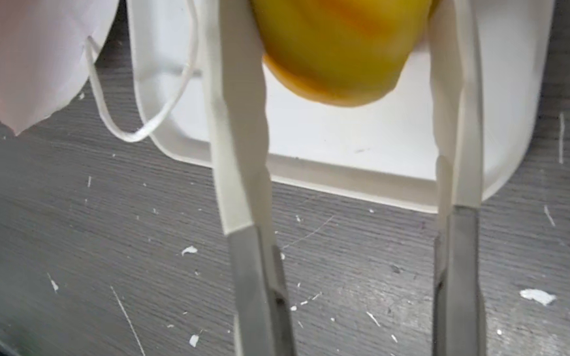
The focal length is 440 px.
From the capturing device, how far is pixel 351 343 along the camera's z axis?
0.217m

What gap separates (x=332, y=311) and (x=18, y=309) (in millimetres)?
404

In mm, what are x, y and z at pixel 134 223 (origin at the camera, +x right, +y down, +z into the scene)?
(-100, 32, 332)

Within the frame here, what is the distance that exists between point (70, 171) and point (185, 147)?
0.497 feet

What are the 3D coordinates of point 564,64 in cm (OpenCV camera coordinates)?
(9.5, -3.7, 13.8)

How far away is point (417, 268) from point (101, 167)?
0.820 ft

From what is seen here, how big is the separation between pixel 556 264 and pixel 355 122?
10.1cm

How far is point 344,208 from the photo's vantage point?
20.9cm

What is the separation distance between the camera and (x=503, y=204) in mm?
157

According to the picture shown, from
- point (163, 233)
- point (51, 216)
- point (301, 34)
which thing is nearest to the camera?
point (301, 34)

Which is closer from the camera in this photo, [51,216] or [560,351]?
[560,351]

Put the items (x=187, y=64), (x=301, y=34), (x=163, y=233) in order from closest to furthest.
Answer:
1. (x=301, y=34)
2. (x=187, y=64)
3. (x=163, y=233)

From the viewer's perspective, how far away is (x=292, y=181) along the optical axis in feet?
0.693

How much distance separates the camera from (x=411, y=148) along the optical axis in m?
0.179

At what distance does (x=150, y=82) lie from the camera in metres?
0.282

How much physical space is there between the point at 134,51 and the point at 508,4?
205mm

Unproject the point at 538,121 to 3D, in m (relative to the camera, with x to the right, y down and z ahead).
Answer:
(0.091, -0.019, 0.146)

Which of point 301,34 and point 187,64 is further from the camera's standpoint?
point 187,64

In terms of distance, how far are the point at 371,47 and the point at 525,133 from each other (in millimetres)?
70

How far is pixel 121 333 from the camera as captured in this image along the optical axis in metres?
0.370

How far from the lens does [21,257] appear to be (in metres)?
0.470

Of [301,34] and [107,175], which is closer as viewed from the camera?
[301,34]

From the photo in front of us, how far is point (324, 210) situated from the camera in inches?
8.57
